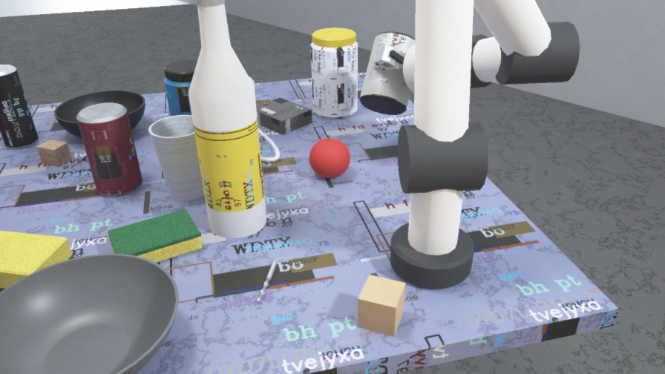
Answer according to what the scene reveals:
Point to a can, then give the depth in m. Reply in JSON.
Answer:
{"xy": [387, 83], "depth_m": 0.810}

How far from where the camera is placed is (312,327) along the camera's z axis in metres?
0.56

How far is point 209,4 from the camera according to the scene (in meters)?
0.57

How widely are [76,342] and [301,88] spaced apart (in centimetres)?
74.1

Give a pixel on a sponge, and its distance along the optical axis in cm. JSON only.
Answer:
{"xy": [157, 237], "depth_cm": 66.3}

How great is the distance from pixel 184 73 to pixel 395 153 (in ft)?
1.15

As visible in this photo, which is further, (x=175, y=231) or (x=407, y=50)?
(x=407, y=50)

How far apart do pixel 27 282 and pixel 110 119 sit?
26.0 centimetres

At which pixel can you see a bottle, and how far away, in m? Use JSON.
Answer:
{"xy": [226, 130], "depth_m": 0.624}

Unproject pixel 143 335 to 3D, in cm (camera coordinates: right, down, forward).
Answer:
(-18.9, 14.9, 54.8)

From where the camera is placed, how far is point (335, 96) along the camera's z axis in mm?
992

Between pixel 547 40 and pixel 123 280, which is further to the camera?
pixel 547 40

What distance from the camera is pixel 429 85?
0.53m

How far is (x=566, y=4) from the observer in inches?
101.38

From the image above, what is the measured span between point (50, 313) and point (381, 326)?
1.114ft

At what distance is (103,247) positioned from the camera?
0.69 meters

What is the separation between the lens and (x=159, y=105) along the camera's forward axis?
1095 millimetres

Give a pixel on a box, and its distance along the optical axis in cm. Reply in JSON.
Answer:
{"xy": [283, 116], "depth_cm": 96.8}

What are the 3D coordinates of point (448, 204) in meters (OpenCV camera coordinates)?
(0.122, 0.018, 0.575)

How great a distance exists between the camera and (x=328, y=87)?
98.5cm

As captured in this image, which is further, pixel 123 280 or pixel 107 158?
pixel 107 158
